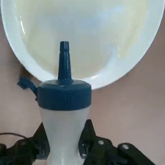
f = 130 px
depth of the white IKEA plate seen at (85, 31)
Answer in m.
0.176 meters

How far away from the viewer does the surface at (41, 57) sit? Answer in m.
0.174 meters

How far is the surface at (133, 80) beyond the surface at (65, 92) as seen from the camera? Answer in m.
0.161 meters

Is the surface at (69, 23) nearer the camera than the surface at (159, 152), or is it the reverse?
the surface at (69, 23)

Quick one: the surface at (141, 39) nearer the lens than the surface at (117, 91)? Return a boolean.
true

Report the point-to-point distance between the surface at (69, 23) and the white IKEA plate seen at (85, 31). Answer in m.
0.024 meters

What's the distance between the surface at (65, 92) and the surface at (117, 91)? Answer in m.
0.183 meters

